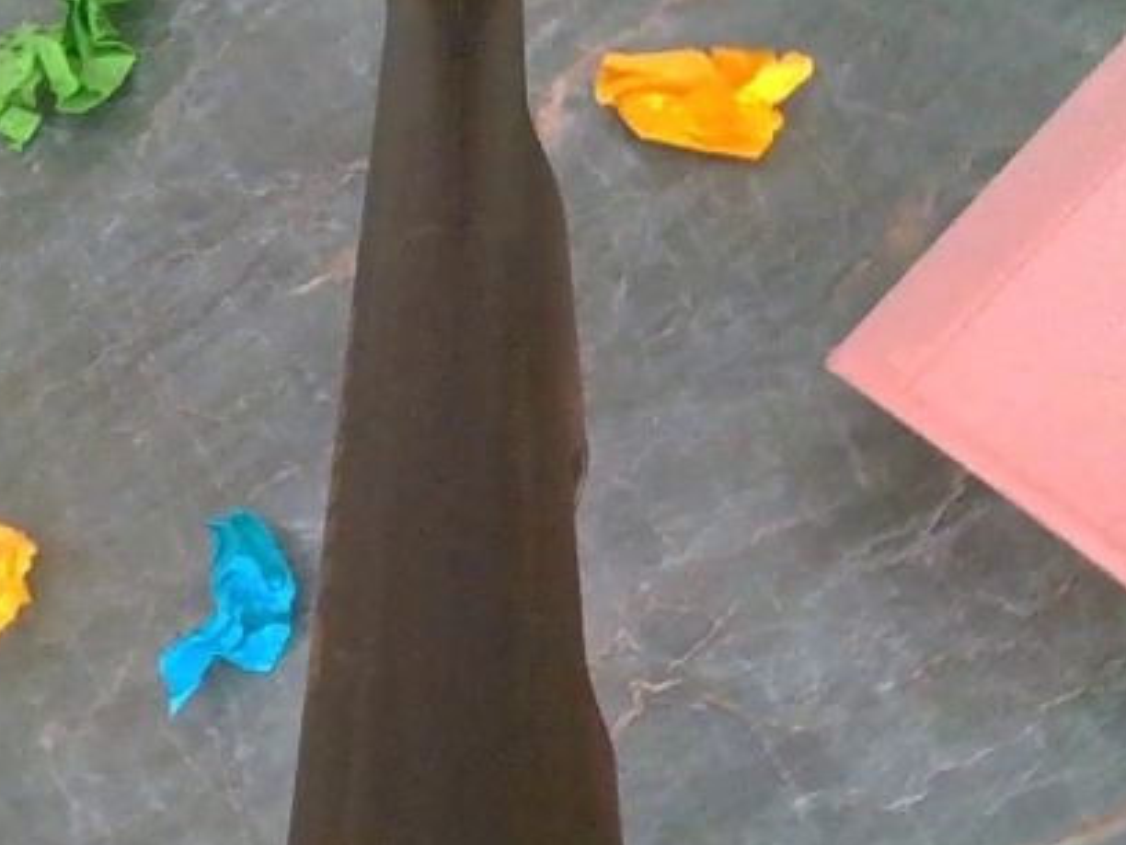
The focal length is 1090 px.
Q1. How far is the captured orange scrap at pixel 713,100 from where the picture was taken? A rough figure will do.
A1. Roughly 31 centimetres.

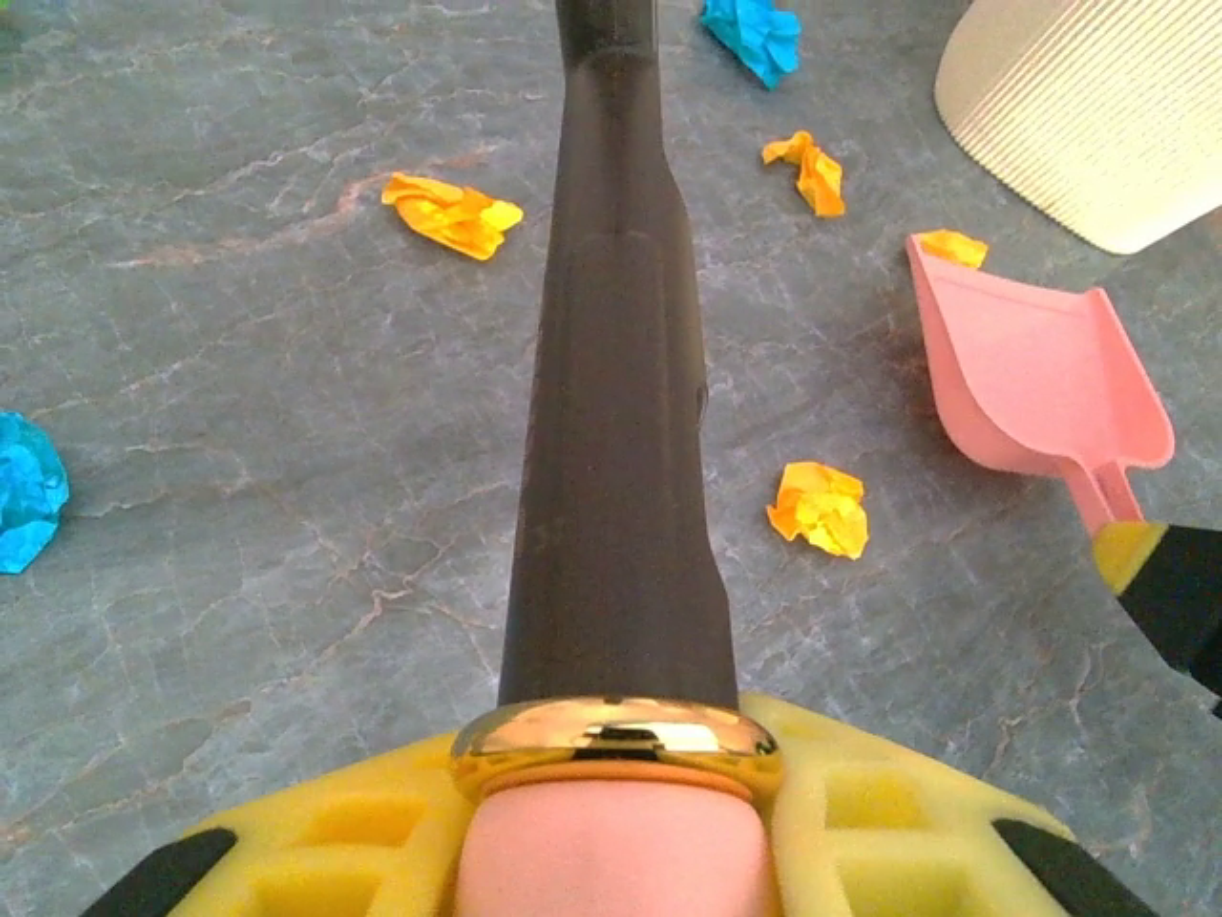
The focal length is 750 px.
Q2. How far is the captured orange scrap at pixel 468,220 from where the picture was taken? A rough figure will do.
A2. Roughly 34 centimetres.

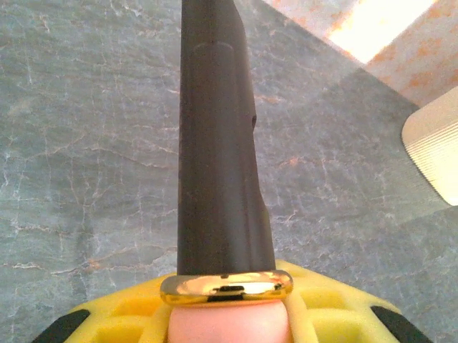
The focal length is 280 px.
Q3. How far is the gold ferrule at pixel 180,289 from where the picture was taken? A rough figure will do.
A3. Roughly 6 centimetres.

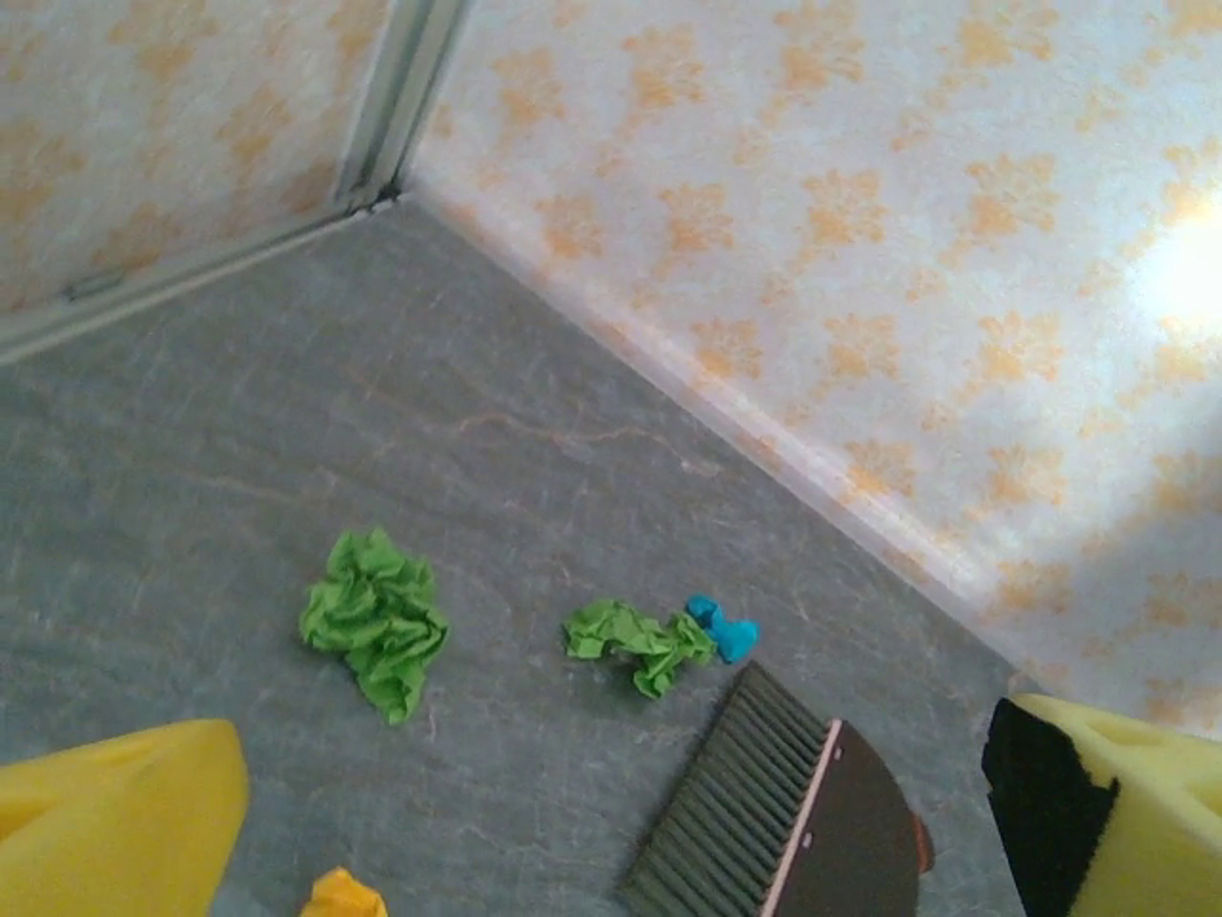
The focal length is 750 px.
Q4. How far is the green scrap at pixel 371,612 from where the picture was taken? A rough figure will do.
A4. Roughly 30 centimetres.

